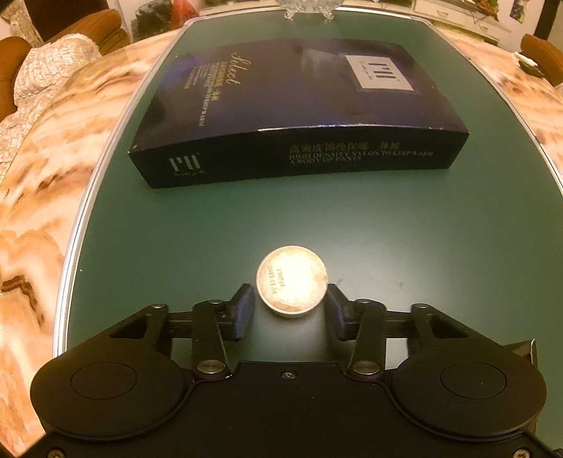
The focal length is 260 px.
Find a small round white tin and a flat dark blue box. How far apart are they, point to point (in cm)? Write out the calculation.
Small round white tin: at (291, 280), depth: about 14.8 cm
Flat dark blue box: at (299, 116), depth: about 17.5 cm
Offset across the image: about 10.8 cm
Depth offset = 17.5 - 14.8 = 2.7 cm
Straight-line distance = sqrt(offset across the image^2 + depth offset^2) = sqrt(10.8^2 + 2.7^2) = 11.1 cm
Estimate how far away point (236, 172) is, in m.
0.202
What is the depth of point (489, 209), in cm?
19.1
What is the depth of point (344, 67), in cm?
20.9
